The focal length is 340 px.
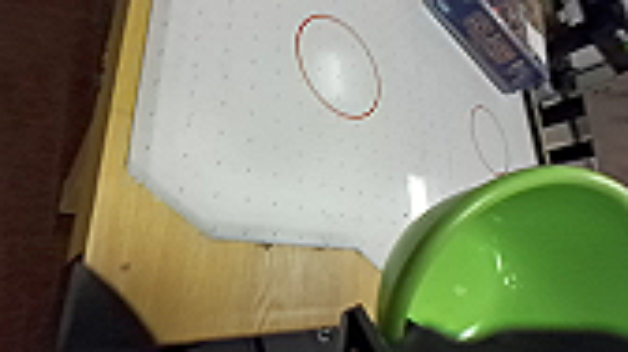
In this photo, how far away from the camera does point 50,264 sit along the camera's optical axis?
2.574 ft

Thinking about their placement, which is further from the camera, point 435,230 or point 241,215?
point 241,215

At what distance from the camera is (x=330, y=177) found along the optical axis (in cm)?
33.6

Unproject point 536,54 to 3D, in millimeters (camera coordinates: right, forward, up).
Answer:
(406, 619, 222)

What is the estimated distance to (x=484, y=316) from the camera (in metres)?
0.165

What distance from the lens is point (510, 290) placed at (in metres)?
0.167

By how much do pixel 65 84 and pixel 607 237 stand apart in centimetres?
111.2

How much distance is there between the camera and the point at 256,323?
23.1 cm

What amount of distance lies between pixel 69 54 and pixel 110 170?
0.949m

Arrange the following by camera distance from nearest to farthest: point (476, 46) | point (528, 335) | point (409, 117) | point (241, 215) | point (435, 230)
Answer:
1. point (528, 335)
2. point (435, 230)
3. point (241, 215)
4. point (409, 117)
5. point (476, 46)

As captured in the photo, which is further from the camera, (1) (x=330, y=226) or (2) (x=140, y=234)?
(1) (x=330, y=226)

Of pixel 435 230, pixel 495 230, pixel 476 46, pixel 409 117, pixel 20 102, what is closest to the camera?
pixel 435 230

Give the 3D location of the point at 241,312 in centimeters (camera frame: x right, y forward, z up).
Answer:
(-4.8, 22.7, -9.1)

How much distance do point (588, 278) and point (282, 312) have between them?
0.181 m

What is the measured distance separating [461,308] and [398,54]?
1.290ft

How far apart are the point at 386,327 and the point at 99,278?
0.158 meters

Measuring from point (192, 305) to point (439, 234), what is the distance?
0.537ft

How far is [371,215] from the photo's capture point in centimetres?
36.0

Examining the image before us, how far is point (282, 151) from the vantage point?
0.304 meters

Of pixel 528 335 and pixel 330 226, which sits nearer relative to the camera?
pixel 528 335

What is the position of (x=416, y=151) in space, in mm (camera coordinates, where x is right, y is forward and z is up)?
(135, 446, 32)

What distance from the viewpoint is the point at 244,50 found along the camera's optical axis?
0.305 metres

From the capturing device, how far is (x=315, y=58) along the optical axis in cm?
36.2
